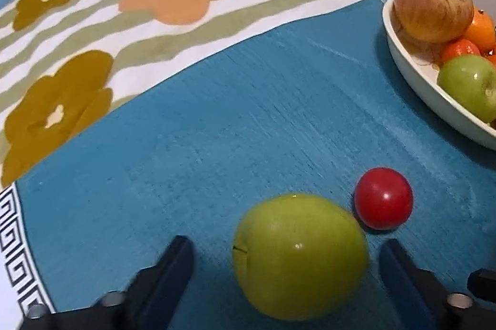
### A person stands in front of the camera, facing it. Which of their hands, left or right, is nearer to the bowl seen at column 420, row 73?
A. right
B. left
B

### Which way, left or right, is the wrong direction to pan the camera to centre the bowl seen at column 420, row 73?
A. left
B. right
A

